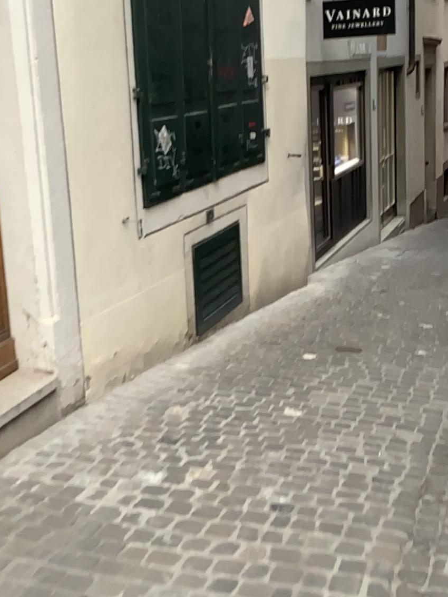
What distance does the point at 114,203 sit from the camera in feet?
14.7

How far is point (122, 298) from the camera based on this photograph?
4.66 metres

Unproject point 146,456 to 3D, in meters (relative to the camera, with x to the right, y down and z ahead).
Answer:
(-0.34, 0.68, 3.73)

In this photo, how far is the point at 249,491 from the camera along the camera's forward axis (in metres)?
3.39

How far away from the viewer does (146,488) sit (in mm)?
3427

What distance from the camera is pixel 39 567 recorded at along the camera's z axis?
2.86 meters

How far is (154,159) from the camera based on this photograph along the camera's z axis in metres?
4.82

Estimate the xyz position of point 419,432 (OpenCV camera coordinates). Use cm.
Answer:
(92, 63, 401)

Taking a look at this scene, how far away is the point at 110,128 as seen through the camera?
4363mm

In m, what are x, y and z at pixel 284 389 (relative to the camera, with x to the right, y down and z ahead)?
(0.33, 0.49, 4.64)

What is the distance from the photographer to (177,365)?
4.99 m

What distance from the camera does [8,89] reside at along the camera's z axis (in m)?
3.74
